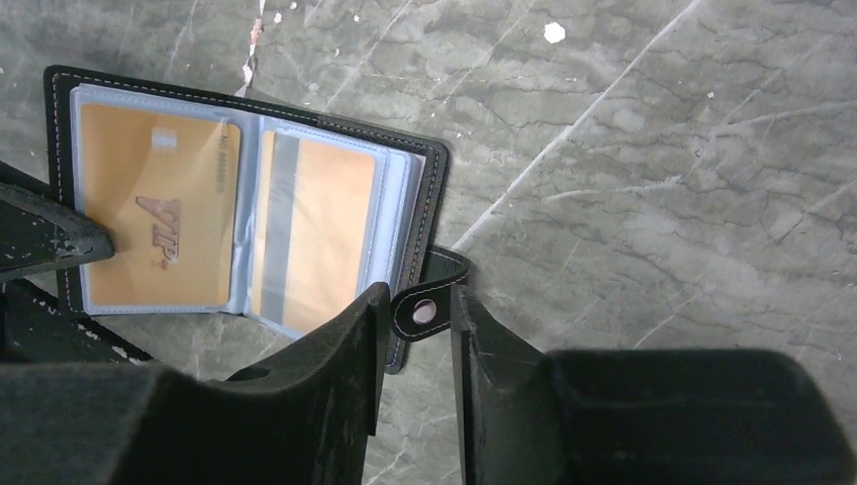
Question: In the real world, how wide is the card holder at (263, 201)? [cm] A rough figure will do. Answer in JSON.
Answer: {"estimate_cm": 10}

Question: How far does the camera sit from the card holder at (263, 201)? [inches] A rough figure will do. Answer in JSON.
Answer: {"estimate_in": 7}

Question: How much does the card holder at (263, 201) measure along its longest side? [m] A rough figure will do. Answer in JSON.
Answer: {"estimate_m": 0.15}

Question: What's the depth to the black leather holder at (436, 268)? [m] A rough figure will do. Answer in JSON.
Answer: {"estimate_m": 0.18}

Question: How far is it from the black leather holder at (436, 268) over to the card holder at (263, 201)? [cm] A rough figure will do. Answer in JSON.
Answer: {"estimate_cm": 8}

